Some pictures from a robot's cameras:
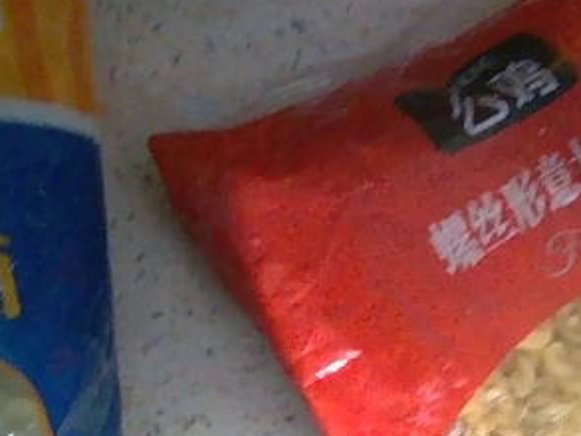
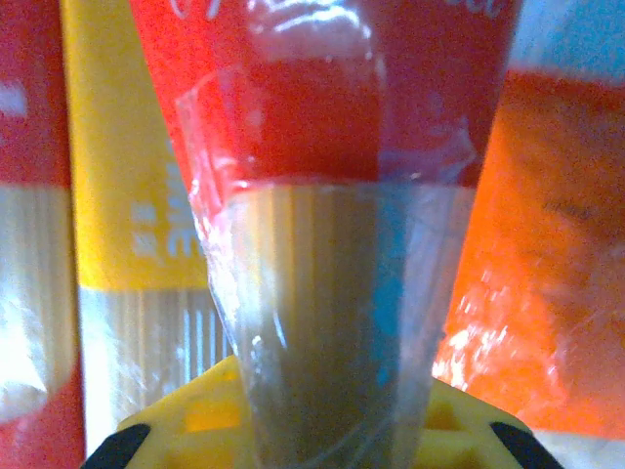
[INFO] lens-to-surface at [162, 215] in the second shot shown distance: 16.2 centimeters
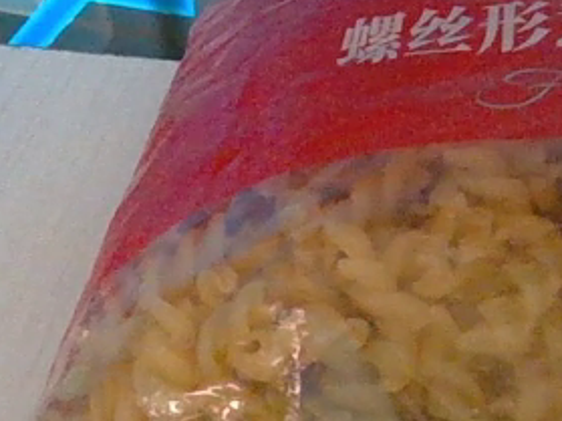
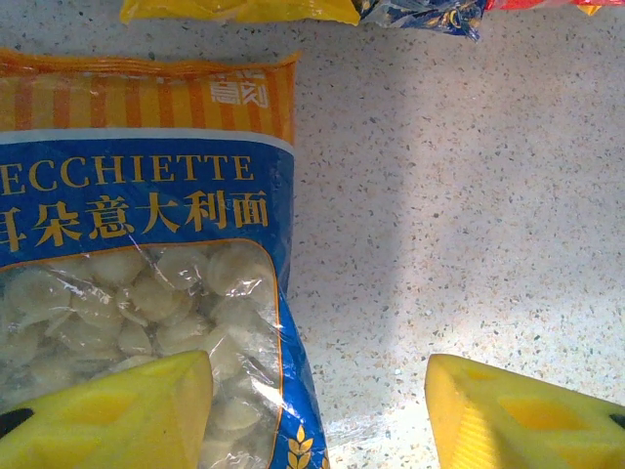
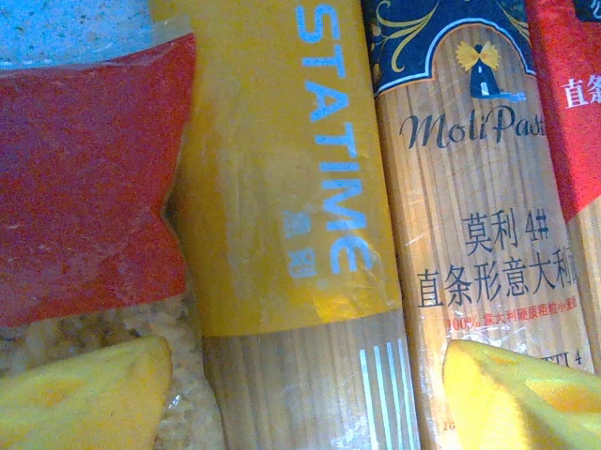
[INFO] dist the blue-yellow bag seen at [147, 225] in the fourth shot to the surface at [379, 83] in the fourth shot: 17.7 centimeters
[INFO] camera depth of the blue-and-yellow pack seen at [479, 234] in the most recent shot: 13.2 centimeters
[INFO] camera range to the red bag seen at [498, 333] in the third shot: 8.8 centimeters
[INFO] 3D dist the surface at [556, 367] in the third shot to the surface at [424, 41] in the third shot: 5.6 centimeters
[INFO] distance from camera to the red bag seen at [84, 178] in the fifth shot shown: 9.7 centimeters
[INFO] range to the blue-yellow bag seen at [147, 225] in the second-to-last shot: 14.8 centimeters
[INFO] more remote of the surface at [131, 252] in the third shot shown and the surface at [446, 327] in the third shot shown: the surface at [131, 252] in the third shot shown
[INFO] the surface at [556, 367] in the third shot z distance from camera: 8.6 centimeters
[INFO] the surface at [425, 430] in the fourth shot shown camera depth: 22.7 centimeters
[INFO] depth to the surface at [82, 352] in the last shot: 9.7 centimeters
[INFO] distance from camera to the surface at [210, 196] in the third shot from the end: 10.9 centimeters
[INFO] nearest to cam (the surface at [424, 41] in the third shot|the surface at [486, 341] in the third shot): the surface at [486, 341] in the third shot
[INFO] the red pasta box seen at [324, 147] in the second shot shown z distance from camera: 5.6 centimeters
